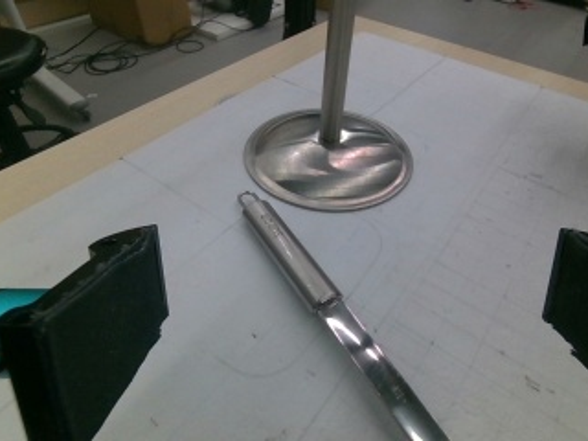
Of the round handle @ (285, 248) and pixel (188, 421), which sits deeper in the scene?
The round handle @ (285, 248).

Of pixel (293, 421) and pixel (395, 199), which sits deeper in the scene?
Pixel (395, 199).

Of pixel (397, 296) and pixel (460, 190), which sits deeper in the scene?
Pixel (460, 190).

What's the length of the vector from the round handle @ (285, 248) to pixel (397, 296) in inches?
3.1 inches.

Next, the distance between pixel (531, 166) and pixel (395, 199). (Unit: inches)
5.6 inches.

